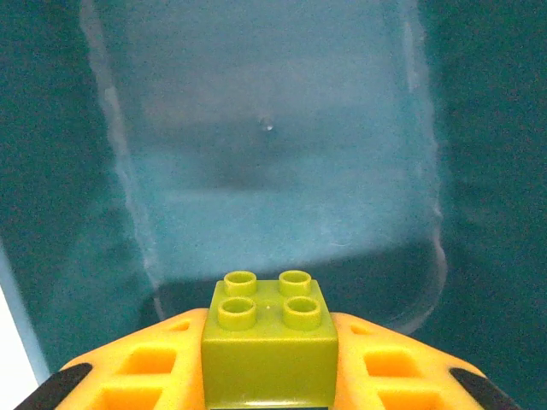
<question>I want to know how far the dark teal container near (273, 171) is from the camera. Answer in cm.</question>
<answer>The dark teal container near (273, 171) sits about 14.9 centimeters away.</answer>
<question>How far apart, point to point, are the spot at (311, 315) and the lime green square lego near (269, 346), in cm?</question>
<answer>I'd say 1.1 centimeters.</answer>
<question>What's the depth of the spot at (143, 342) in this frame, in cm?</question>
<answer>About 7.2 centimeters from the camera.</answer>
